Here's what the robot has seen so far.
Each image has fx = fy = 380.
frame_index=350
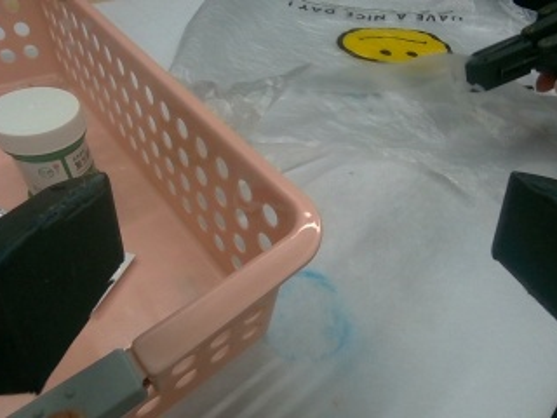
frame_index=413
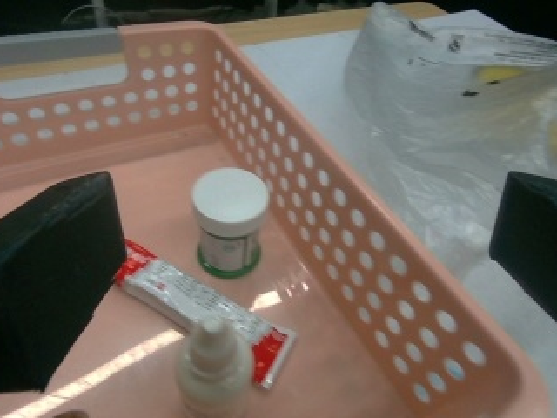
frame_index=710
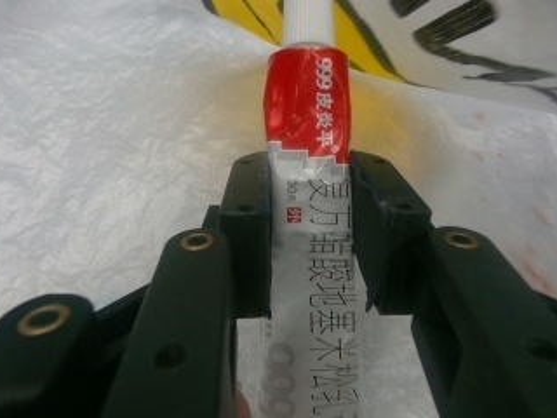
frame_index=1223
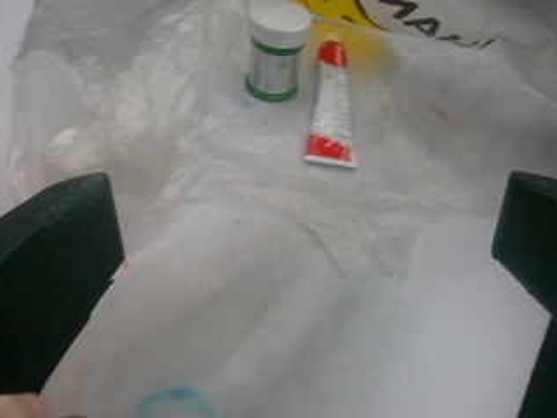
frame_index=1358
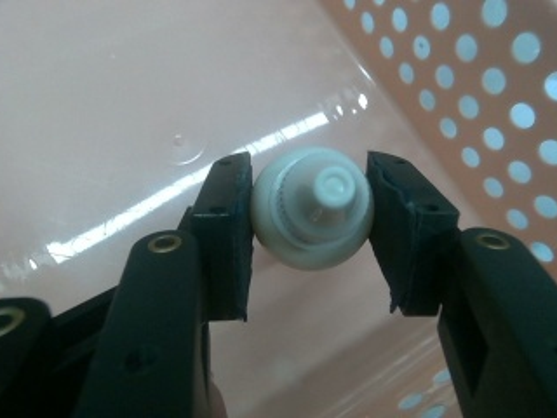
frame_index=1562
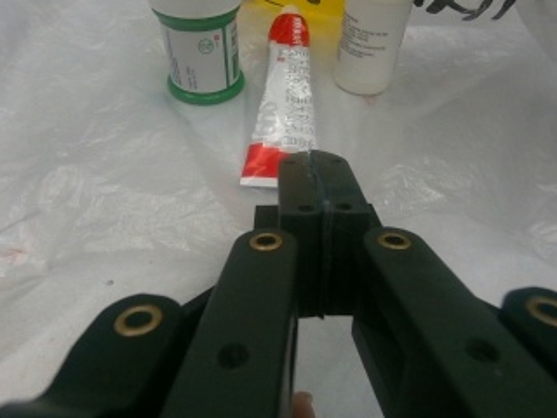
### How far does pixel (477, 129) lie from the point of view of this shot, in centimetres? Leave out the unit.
18.4

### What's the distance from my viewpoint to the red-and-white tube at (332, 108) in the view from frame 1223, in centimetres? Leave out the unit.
25.9

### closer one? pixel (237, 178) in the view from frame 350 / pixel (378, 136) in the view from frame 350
pixel (237, 178) in the view from frame 350

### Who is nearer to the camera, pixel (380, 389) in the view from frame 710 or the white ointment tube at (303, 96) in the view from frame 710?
white ointment tube at (303, 96) in the view from frame 710

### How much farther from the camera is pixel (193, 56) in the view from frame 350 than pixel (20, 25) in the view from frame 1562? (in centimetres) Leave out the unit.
11.7

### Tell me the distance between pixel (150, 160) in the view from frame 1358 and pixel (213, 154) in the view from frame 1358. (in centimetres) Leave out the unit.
2.7

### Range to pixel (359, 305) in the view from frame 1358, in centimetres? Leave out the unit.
15.3

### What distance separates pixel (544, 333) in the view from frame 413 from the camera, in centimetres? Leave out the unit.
22.9

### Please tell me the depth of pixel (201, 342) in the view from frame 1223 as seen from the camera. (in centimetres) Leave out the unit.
17.0

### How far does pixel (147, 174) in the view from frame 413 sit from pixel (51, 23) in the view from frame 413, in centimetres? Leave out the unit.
157.0

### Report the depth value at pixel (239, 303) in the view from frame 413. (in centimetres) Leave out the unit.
21.8

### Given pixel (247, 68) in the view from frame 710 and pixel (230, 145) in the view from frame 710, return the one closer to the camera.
pixel (230, 145) in the view from frame 710

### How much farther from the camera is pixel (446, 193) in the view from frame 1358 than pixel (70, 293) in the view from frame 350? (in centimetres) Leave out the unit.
9.8

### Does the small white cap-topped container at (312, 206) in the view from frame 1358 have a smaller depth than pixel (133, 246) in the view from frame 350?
Yes

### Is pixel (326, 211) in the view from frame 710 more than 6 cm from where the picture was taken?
Yes

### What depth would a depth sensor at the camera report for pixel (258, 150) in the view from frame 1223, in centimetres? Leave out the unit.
23.8

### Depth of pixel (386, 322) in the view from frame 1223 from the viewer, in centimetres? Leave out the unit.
18.5

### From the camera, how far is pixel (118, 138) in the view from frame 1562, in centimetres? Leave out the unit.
16.9

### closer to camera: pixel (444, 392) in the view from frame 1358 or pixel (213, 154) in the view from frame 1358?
pixel (444, 392) in the view from frame 1358

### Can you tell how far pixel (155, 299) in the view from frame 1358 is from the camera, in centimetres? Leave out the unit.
6.3

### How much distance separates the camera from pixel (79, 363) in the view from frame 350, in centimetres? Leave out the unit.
16.1

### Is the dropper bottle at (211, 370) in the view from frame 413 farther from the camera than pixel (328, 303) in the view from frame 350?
No

